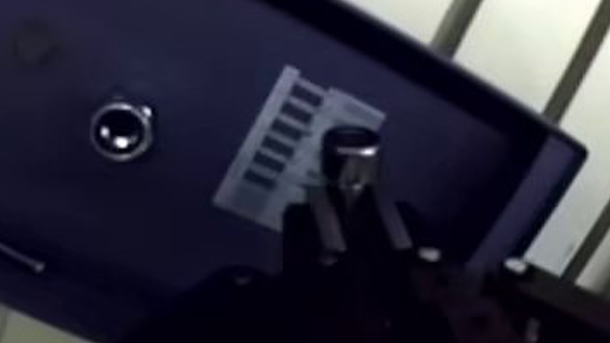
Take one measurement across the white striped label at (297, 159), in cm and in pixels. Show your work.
True size ≈ 5.0 cm
Edge pixels: (262, 225), (336, 88)
Size in the image = √((336 - 262)² + (225 - 88)²) = 156 px
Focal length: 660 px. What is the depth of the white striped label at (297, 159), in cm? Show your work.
Distance = focal length × true size / size in the image = 660 × 5.0 / 156 = 21.2 cm
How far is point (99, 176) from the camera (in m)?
0.206
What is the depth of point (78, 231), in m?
0.213
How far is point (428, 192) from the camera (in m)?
0.212
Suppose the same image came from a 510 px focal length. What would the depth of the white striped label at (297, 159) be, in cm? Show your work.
Distance = focal length × true size / size in the image = 510 × 5.0 / 156 = 16.3 cm
